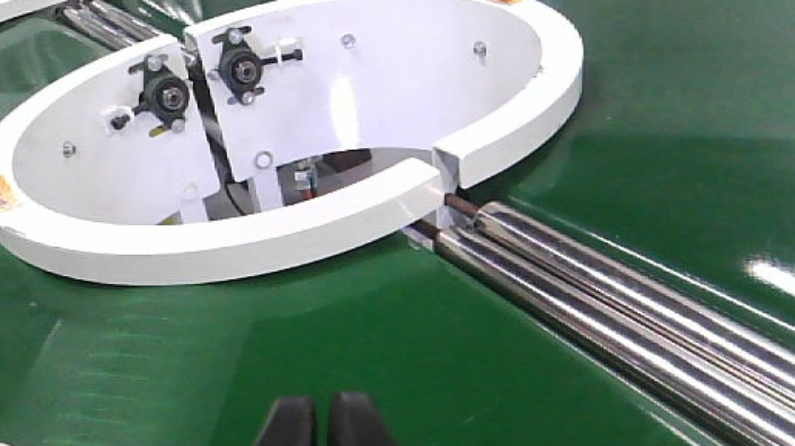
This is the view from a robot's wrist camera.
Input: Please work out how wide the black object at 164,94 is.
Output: 6.6 centimeters
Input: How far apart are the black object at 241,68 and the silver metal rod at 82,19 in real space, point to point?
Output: 43.7 centimeters
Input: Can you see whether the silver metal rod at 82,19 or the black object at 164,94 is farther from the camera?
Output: the silver metal rod
